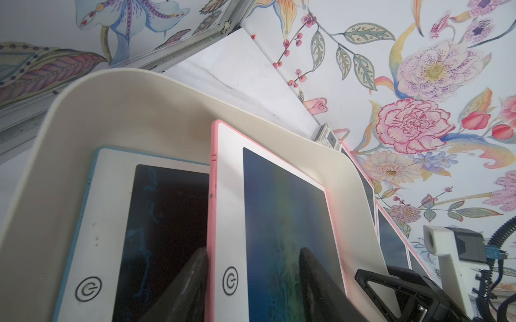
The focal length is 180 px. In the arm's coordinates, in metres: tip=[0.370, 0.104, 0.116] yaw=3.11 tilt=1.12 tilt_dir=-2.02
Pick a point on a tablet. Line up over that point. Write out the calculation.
Tablet: pixel (269, 216)
Spot straight below the gripper: (187, 260)
Offset right in the picture ≈ 0.036 m
Offset up in the picture ≈ 0.029 m
Picture right, in the arm's axes = (cos(yaw), sin(yaw)) = (cos(3.11), sin(3.11)) = (-1.000, 0.032)
Picture up, in the arm's axes = (-sin(yaw), cos(yaw)) = (-0.032, -1.000)
Move = offset right × picture right + offset up × picture up = 0.036 × (-1.000, 0.032) + 0.029 × (-0.032, -1.000) = (-0.037, -0.028) m
Goal = tip + move = (0.370, 0.104) + (-0.037, -0.028) = (0.333, 0.076) m
Length of the move = √((-0.037)² + (-0.028)²) = 0.046 m
Lined up to begin with (within 0.02 m)? 0.046 ≥ 0.02, so no
